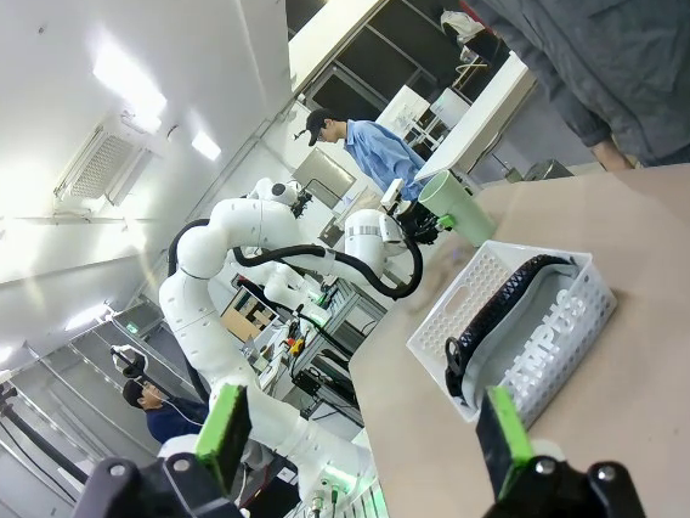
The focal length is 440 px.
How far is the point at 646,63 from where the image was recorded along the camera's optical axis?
0.40 metres

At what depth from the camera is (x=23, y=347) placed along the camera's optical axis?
2929 millimetres

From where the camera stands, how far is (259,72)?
4105 millimetres

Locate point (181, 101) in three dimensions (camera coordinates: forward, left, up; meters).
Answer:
(3.102, 1.268, 1.225)

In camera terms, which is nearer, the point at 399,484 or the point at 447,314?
the point at 399,484

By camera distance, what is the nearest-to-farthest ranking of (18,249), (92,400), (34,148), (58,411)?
1. (34,148)
2. (18,249)
3. (58,411)
4. (92,400)

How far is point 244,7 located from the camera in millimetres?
2828

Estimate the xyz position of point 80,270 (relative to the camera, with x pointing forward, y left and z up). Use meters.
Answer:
(3.345, 2.300, -0.104)

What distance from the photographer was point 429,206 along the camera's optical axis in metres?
0.86

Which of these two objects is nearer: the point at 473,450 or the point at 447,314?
the point at 473,450

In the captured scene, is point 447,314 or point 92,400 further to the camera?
point 92,400

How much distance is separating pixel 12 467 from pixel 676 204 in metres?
3.66

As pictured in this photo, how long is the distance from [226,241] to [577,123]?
2.339 ft

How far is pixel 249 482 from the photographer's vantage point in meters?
2.12

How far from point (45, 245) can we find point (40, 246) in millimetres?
49

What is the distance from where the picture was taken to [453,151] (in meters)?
2.06

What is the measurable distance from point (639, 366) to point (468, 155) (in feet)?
5.84

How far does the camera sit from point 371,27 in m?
5.13

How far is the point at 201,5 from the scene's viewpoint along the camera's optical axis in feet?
7.65

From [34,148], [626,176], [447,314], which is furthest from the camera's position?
[34,148]

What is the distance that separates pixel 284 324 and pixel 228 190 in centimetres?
334.1

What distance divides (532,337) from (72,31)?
85.15 inches

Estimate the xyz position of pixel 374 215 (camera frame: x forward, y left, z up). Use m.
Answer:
(1.043, -0.071, 0.103)
